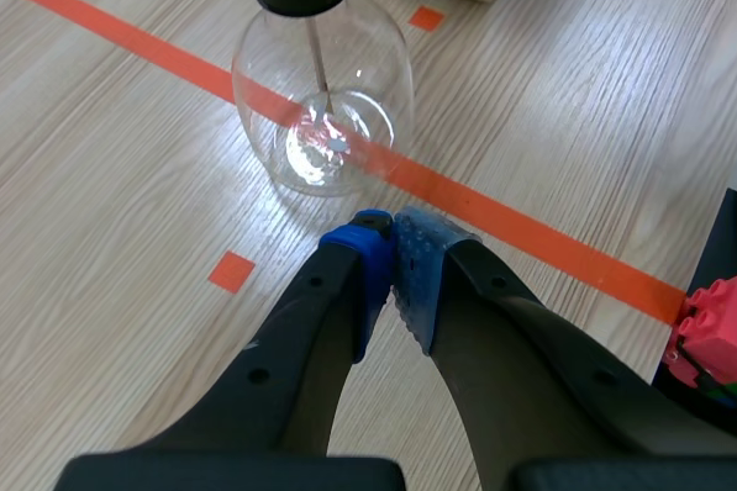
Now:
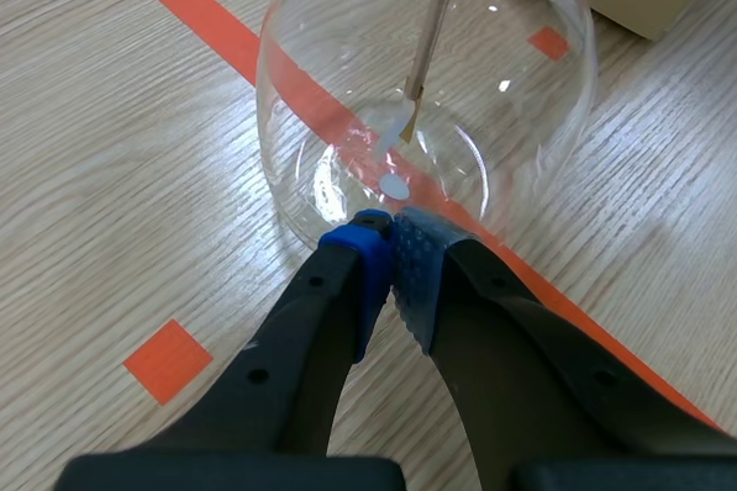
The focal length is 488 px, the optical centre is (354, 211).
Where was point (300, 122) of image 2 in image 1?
[270, 121]
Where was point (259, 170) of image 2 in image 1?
[254, 156]
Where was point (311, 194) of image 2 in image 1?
[288, 160]
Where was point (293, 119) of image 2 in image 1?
[265, 120]
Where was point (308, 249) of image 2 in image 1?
[294, 193]
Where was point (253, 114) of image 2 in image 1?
[240, 124]
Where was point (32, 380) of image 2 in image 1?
[162, 300]
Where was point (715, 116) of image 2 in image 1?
[536, 42]
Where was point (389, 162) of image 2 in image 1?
[330, 128]
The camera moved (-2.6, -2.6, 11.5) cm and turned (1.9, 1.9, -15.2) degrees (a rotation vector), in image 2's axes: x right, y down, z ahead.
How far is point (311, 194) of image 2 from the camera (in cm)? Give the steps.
In image 1: (288, 160)
Lens distortion: small
With the camera's turn undone = (288, 160) rotated by (-1.9, -1.9, 15.2) degrees = (285, 158)
Disparity in y = 158 - 194 = -36 px
Pixels from centre = 158 - 211 = -53 px
Depth = (focal length * move down - pixels from centre * move ahead) / disparity = (488 * (-2.6) - (-53) * 11.5) / (-36) = (-1268.8 - (-609.5)) / (-36) = -659.3 / (-36) = 18.3 cm
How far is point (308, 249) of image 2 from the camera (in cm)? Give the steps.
In image 1: (294, 193)
Lens distortion: small
With the camera's turn undone = (294, 193) rotated by (-1.9, -1.9, 15.2) degrees = (282, 192)
Disparity in y = 192 - 249 = -57 px
Pixels from centre = 192 - 211 = -19 px
Depth = (focal length * move down - pixels from centre * move ahead) / disparity = (488 * (-2.6) - (-19) * 11.5) / (-57) = (-1268.8 - (-218.5)) / (-57) = -1050.3 / (-57) = 18.4 cm
